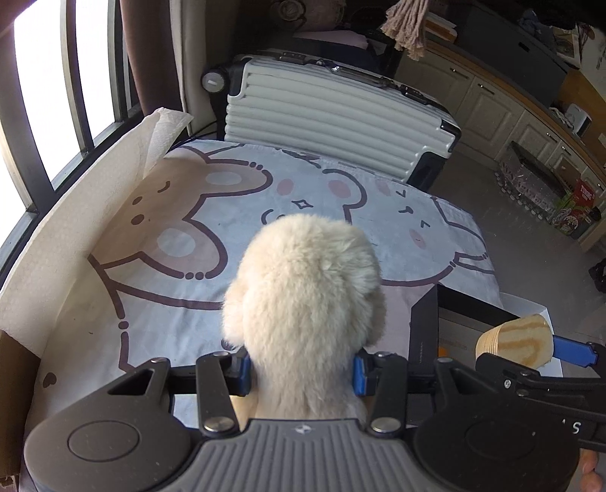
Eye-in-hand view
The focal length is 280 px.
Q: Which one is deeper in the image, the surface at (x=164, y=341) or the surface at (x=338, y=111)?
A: the surface at (x=338, y=111)
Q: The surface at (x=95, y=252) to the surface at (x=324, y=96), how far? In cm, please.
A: 48.9cm
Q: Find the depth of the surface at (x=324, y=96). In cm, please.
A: 46.0cm
